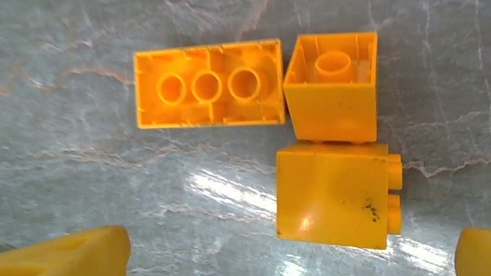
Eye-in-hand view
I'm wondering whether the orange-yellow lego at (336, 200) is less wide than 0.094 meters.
yes
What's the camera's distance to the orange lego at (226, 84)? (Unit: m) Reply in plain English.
Judging by eye, the orange lego at (226, 84) is 0.144 meters from the camera.
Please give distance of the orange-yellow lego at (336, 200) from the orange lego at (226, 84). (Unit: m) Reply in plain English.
The orange-yellow lego at (336, 200) and the orange lego at (226, 84) sit about 0.061 meters from each other.
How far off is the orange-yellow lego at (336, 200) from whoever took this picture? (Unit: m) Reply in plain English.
The orange-yellow lego at (336, 200) lies at roughly 0.123 meters from the camera.
